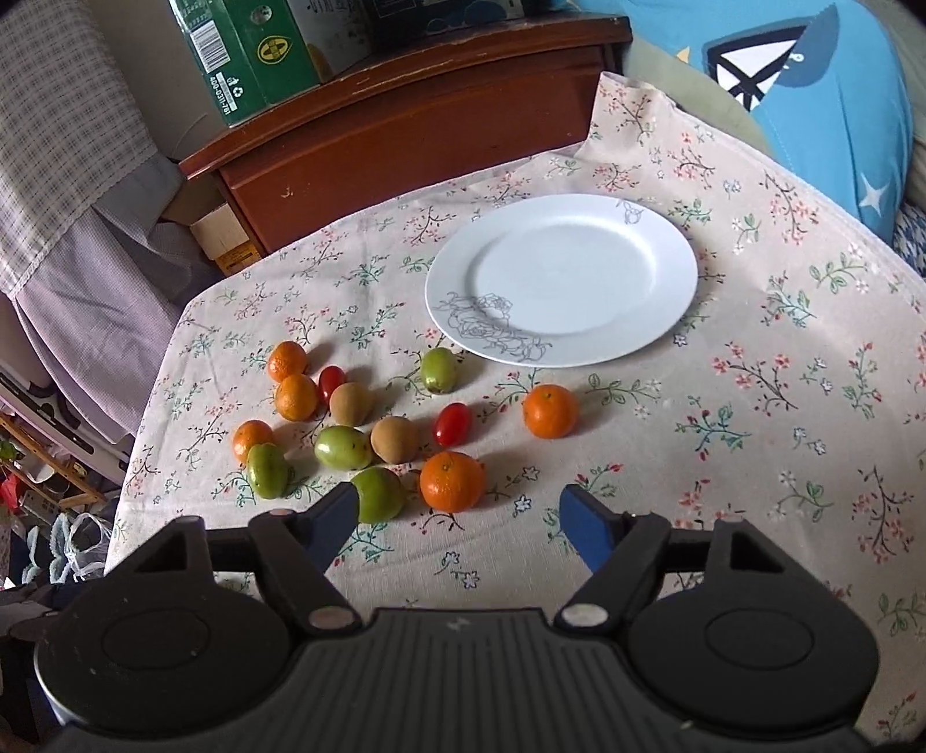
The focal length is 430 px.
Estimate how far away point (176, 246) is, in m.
0.538
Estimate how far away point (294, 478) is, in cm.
27.0
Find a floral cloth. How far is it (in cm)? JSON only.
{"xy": [779, 409], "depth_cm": 20.0}
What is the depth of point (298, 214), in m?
0.445
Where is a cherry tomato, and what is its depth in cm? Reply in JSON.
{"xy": [451, 427], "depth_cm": 24.5}
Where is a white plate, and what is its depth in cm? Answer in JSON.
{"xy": [564, 281], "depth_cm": 30.9}
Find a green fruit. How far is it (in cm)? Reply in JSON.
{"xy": [381, 490], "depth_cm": 21.9}
